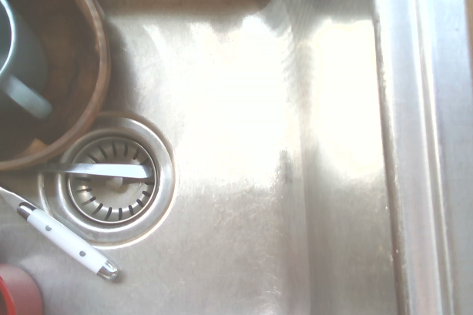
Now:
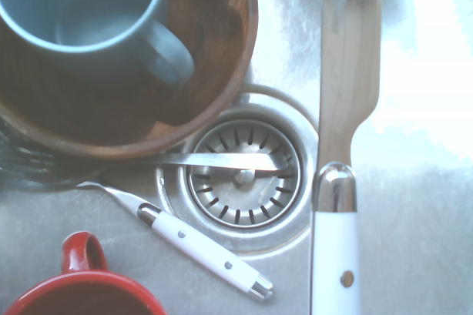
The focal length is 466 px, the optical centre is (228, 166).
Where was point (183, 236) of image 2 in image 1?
[50, 229]
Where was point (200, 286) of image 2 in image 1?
[65, 267]
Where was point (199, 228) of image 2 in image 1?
[68, 222]
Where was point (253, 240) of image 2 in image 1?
[110, 234]
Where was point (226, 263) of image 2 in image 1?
[81, 252]
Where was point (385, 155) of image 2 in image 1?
[216, 175]
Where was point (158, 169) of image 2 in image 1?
[39, 175]
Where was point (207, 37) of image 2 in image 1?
[82, 71]
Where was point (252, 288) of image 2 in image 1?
[99, 271]
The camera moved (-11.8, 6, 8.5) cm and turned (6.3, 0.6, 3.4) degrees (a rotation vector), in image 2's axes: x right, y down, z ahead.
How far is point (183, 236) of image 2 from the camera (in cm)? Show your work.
In image 1: (50, 229)
Lens distortion: small
Corrected for the turn = (50, 229) rotated by (-6.3, -0.6, -3.4) degrees = (46, 294)
Parallax in x = 46 − 183 = -137 px
Pixels from centre = 46 − 228 = -182 px
Depth = (focal length × move right − pixels from centre × move ahead) ÷ parallax = (466 × (-11.8) − (-182) × 8.5) ÷ (-137) = (-5498.8 − (-1547)) ÷ (-137) = -3951.8 ÷ (-137) = 28.8 cm
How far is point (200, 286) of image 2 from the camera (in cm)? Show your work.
In image 1: (65, 267)
Lens distortion: small
Corrected for the turn = (65, 267) rotated by (-6.3, -0.6, -3.4) degrees = (62, 333)
Parallax in x = 62 − 200 = -138 px
Pixels from centre = 62 − 228 = -166 px
Depth = (focal length × move right − pixels from centre × move ahead) ÷ parallax = (466 × (-11.8) − (-166) × 8.5) ÷ (-138) = (-5498.8 − (-1411)) ÷ (-138) = -4087.8 ÷ (-138) = 29.6 cm
